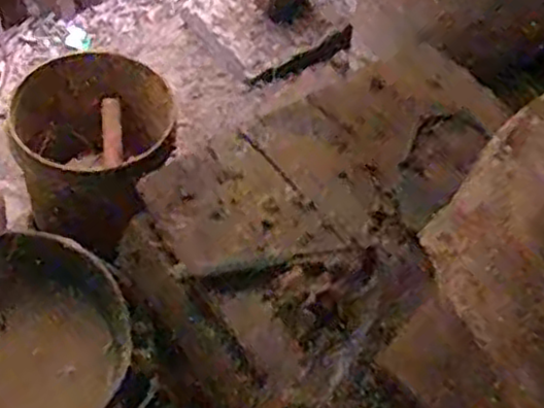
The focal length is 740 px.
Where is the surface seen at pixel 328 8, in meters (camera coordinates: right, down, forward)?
(0.114, -0.398, 1.544)

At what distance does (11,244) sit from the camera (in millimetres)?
690

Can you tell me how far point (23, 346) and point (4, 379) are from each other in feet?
0.111

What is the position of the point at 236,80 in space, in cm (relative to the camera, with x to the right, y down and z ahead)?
(-6.9, -24.8, 150.8)

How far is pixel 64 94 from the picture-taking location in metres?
0.951

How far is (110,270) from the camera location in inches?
27.74

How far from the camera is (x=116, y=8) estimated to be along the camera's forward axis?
5.838ft

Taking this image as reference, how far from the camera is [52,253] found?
69.9cm

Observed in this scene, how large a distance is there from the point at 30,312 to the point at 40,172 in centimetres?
21.4

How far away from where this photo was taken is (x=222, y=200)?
0.655 m

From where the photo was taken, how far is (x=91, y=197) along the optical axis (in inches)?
34.20

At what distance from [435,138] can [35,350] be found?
0.432 m

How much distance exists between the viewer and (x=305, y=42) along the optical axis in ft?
5.041

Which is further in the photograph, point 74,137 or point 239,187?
point 74,137

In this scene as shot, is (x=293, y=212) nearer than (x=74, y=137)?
Yes

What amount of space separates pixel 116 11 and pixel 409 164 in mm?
1213

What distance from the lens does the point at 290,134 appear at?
0.750m

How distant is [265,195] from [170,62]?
0.990 metres

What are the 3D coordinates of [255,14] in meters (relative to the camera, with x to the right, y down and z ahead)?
(-0.033, -0.396, 1.563)

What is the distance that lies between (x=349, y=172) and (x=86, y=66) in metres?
0.416
